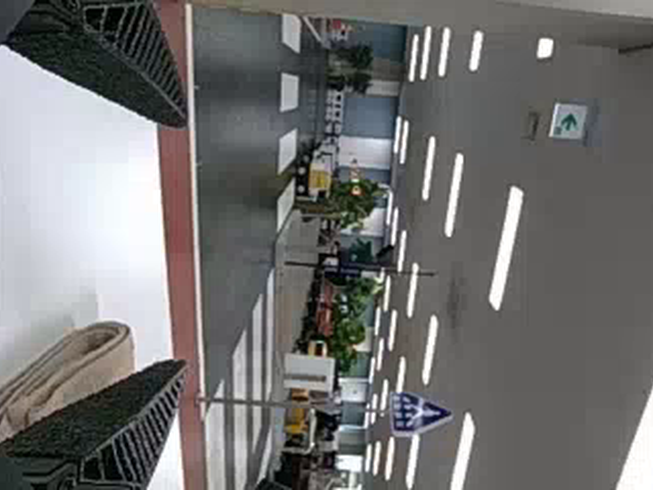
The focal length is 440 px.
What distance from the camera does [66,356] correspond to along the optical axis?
0.422 metres

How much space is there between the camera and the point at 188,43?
2.892 m

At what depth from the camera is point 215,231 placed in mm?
3818

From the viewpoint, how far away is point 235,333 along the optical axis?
4.775m

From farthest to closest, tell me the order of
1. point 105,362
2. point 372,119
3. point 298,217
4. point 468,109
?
point 372,119
point 298,217
point 468,109
point 105,362

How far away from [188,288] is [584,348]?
2.785 meters

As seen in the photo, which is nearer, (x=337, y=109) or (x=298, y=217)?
(x=298, y=217)

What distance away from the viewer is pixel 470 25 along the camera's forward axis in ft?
8.016

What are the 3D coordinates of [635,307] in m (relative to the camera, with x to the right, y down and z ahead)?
(1.744, 0.353, 2.339)

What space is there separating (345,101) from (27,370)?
1291.3 centimetres

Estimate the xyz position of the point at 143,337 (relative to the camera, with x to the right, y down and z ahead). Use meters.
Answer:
(-0.245, 0.125, 0.618)

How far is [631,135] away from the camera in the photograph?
8.068ft

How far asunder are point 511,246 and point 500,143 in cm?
124.9

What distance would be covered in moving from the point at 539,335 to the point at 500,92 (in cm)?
283.4

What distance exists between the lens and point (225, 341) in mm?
4357

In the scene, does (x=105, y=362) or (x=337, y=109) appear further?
(x=337, y=109)

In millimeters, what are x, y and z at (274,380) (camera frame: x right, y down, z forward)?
(-847, 2245, 7417)

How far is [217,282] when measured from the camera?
13.016 ft

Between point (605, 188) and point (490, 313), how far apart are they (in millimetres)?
2313

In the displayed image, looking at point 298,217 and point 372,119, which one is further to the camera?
point 372,119

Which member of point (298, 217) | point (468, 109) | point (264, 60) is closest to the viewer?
point (264, 60)

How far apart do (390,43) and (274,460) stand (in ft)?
35.597

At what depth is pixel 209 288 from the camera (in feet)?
12.318
